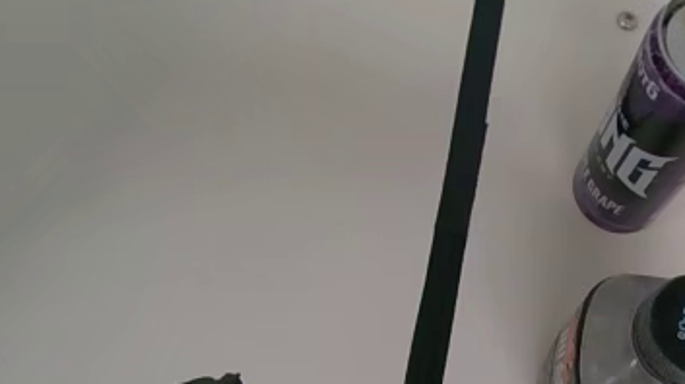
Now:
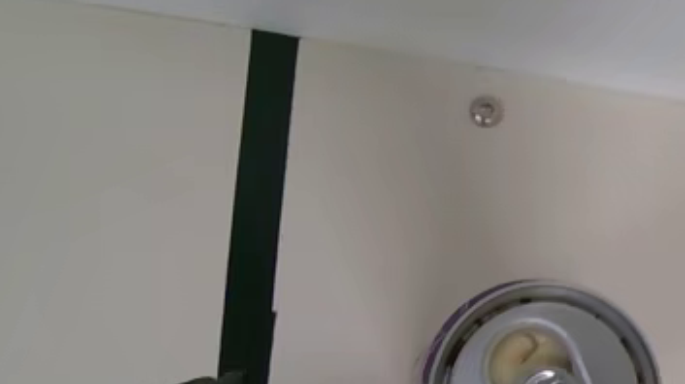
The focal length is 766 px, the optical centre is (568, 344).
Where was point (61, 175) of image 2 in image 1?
[359, 26]
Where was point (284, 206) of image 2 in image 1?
[496, 61]
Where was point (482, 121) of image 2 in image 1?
[624, 26]
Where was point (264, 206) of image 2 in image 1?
[484, 60]
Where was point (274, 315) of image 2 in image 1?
[486, 125]
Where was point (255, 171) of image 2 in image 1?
[479, 38]
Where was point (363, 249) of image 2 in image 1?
[545, 93]
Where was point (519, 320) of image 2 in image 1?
out of view
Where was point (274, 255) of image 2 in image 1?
[488, 89]
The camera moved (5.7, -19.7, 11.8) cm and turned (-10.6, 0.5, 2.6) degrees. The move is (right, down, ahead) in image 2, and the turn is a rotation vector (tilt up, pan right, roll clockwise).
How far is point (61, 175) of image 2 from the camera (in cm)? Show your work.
Same point in image 1: (359, 26)
Lens distortion: too large to triangulate
Depth ≈ 29.1 cm
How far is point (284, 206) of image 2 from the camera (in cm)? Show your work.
Same point in image 1: (496, 61)
Lens distortion: small
Without the rotation = (496, 61) rotated by (10.6, -0.5, -2.6) degrees = (465, -110)
Parallax in y = -110 − 206 = -316 px
Pixels from centre = -110 − 344 = -454 px
Depth = (focal length × move down − pixels from centre × move ahead) / parallax = (766 × (-19.7) − (-454) × 11.8) / (-316) = (-15090.2 − (-5357.2)) / (-316) = -9733 / (-316) = 30.8 cm
